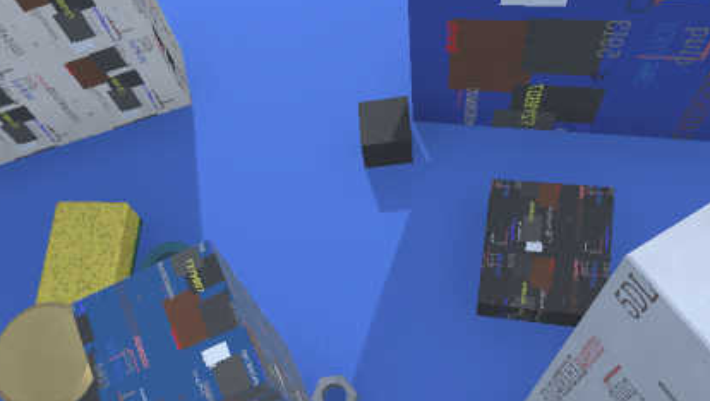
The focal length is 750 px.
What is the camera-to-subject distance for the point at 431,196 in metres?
0.541

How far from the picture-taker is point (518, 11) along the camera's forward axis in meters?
0.443

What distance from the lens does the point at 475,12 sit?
1.472ft

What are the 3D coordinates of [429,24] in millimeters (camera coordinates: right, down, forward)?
(41, -101, 463)

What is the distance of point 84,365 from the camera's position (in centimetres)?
38.4

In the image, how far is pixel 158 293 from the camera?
31.3cm

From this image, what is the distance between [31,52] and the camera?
49.0 cm

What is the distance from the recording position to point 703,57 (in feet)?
1.511

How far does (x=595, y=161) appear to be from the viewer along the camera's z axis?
0.540m

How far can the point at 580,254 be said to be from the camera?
19.03 inches
